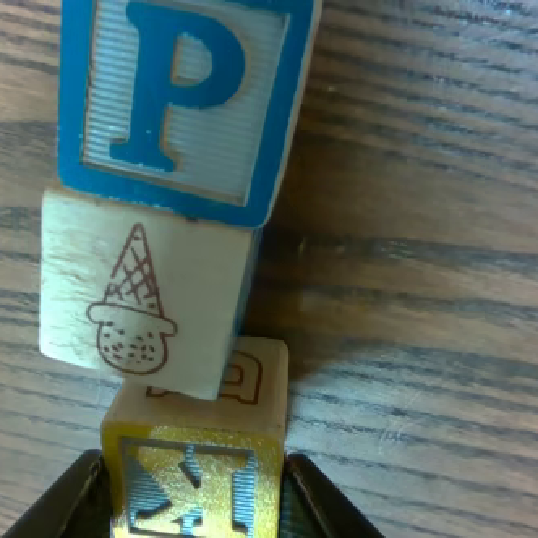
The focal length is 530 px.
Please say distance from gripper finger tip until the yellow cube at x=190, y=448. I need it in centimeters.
1.2cm
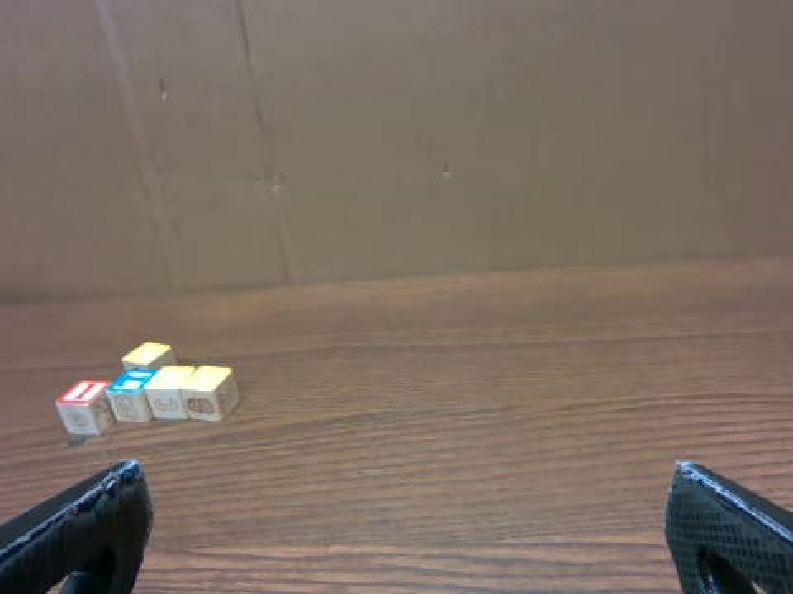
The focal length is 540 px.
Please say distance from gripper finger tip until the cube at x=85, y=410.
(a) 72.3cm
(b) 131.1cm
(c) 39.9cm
c
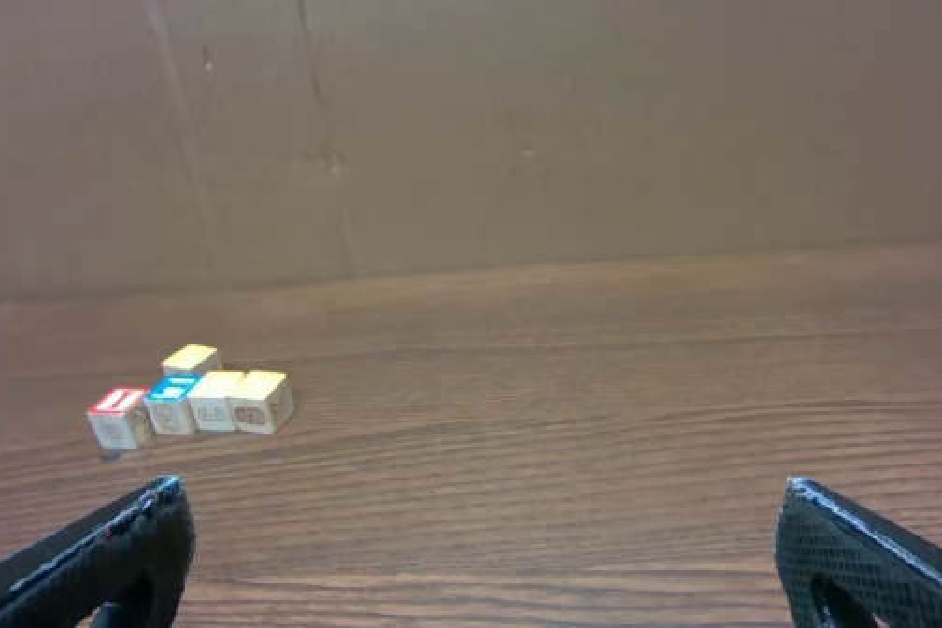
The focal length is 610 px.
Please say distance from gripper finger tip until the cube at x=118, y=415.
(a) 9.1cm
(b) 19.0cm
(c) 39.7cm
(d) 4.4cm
c
